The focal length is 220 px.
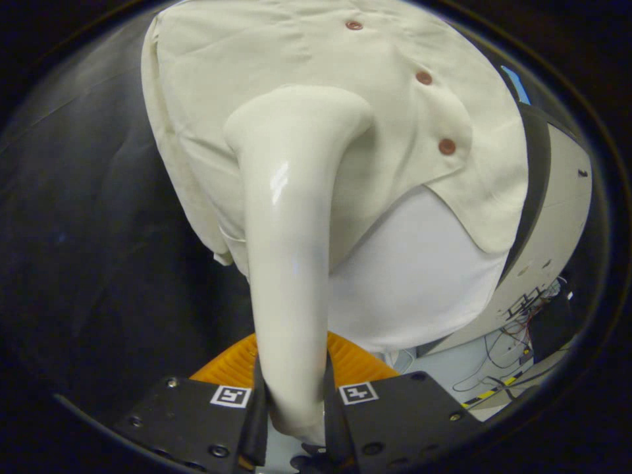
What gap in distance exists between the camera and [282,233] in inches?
3.57

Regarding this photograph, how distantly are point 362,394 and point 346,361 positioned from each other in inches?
1.37

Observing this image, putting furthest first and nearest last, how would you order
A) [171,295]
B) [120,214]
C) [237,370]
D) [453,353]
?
[453,353]
[171,295]
[120,214]
[237,370]

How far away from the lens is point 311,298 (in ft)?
0.30

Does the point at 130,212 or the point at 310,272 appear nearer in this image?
the point at 310,272

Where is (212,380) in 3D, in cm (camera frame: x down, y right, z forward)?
(7.7, -4.6, 7.0)

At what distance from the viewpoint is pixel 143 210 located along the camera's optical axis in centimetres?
27.8

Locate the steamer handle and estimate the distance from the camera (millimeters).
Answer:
[291,264], 90 millimeters

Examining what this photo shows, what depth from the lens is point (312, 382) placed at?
0.08 metres

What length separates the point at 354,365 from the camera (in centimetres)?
8.9

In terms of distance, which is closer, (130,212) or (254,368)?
(254,368)

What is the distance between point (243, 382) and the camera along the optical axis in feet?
0.24

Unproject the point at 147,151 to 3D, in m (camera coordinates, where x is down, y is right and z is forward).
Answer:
(-0.181, -0.289, 0.264)

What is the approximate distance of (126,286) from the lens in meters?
0.24

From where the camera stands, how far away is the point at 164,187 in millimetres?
305

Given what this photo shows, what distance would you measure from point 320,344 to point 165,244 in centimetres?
34.9

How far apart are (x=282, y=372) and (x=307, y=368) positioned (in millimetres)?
12

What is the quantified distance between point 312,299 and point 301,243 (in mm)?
29
